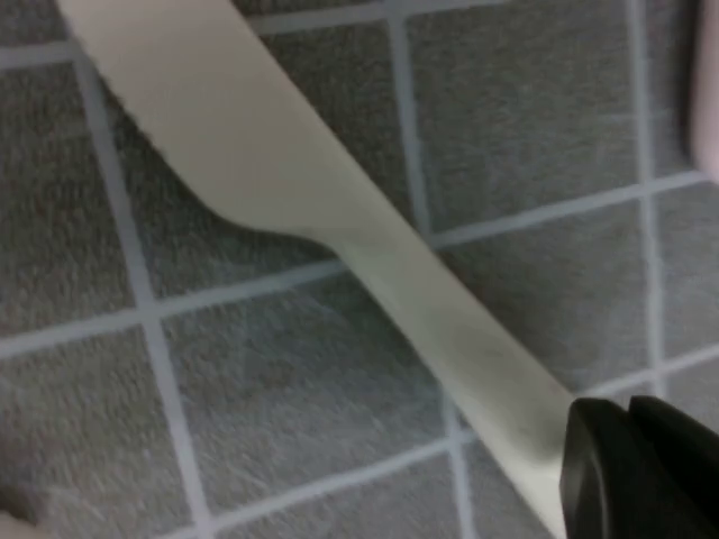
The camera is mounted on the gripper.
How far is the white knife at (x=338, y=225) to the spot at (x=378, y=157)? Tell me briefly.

Roughly 0.6 inches in a straight line.

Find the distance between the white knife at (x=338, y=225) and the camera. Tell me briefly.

Roughly 4.7 inches from the viewpoint.

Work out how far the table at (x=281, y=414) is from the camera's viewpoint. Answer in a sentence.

Its depth is about 5.0 inches.

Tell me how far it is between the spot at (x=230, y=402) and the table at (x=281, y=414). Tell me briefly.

Roughly 0.4 inches in a straight line.

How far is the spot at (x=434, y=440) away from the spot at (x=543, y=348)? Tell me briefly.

1.2 inches or so.

